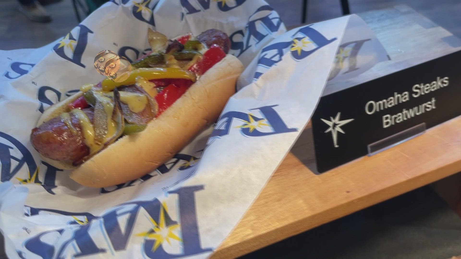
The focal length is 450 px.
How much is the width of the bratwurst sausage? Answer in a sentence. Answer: That'd be about 37mm.
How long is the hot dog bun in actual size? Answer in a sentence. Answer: My estimate is 164mm.
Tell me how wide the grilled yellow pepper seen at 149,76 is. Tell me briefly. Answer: About 10mm across.
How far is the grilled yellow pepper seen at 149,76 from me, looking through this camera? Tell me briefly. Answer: Estimated at 369mm.
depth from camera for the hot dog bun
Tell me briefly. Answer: Estimated at 361mm.
